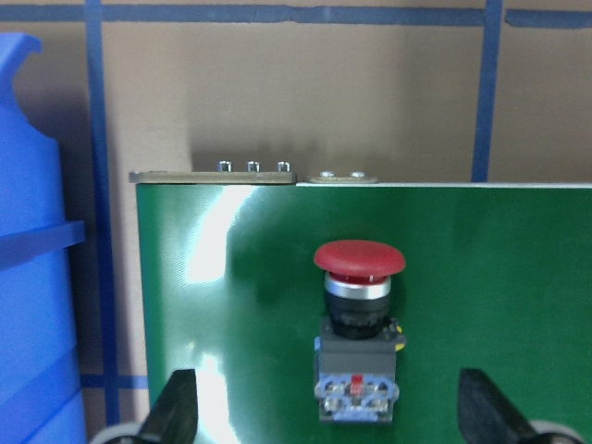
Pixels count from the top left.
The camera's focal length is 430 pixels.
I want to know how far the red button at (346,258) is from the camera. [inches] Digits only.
7.8
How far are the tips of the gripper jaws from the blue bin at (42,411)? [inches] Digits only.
7.6
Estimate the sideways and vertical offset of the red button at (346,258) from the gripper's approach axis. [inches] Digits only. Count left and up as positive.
-0.4, 1.5
